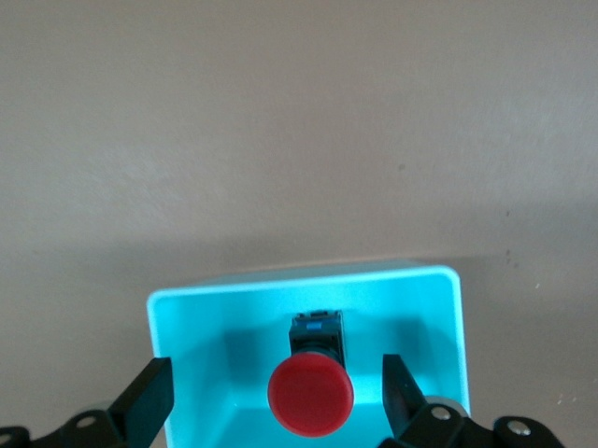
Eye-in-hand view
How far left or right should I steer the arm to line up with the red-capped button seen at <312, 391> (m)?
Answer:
right: 0.015 m
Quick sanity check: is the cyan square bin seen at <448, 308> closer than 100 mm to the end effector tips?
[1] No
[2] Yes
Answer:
[2]
